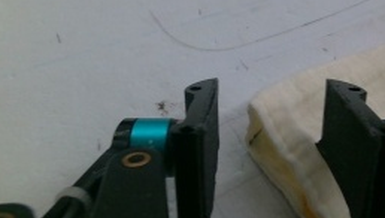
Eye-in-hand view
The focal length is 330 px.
Q1. Depth ordering question: pixel (53, 171) in front of pixel (299, 3) relative to the camera? Answer in JSON.
A1. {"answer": true}

Q2. How far from pixel (147, 93) is pixel (242, 13), in cm? Answer in JSON.
A2. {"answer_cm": 6.8}

Q3. Pixel (170, 148) and pixel (147, 93): which of them is farther from the lens? Answer in JSON.
A3. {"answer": "pixel (147, 93)"}

Q4. between pixel (51, 160) and pixel (242, 13) which is further from camera
Answer in JSON.
A4. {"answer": "pixel (242, 13)"}

Q5. Estimate the distance between the camera and pixel (315, 75). Give it in cm. Answer in JSON.
A5. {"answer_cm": 13.3}

